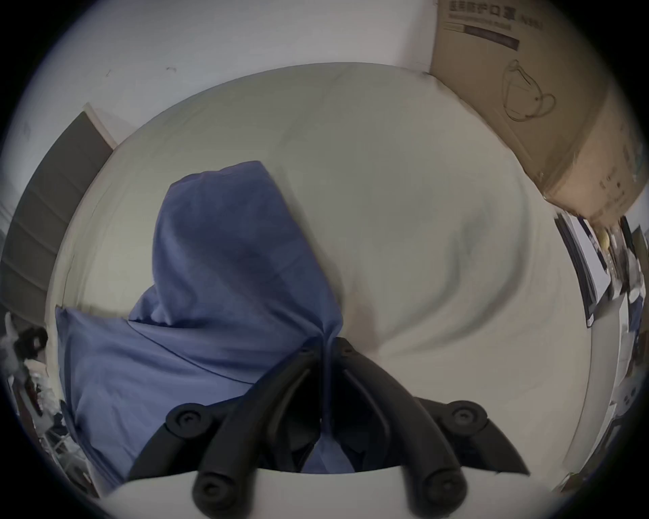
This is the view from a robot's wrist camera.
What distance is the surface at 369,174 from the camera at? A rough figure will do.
0.15 metres
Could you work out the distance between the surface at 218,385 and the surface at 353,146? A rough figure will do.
0.24 metres
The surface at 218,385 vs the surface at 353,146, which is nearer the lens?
The surface at 218,385
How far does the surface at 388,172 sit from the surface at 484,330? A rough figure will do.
0.15 metres
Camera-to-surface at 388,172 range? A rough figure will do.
0.15 metres
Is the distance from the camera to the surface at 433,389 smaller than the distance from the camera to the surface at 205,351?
Yes
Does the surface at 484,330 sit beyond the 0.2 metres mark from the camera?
No
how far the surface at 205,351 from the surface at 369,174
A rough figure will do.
0.19 metres
